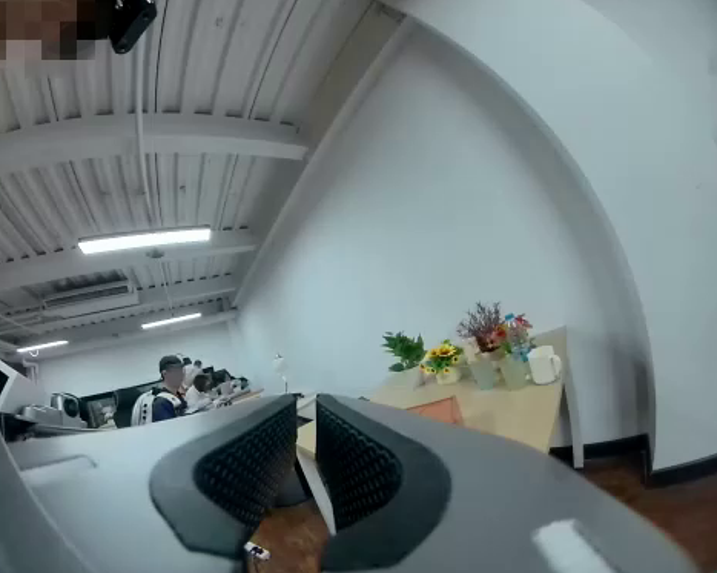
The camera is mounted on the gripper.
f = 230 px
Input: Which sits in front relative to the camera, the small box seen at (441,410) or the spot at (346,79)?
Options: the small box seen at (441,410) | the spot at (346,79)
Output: the small box seen at (441,410)
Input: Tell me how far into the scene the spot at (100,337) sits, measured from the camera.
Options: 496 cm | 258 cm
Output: 258 cm
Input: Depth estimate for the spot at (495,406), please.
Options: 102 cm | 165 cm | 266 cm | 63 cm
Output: 63 cm
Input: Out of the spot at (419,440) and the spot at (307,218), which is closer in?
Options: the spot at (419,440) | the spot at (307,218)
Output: the spot at (419,440)
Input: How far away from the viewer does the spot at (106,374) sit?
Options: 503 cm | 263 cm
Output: 263 cm
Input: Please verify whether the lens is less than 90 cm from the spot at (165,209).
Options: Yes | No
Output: No
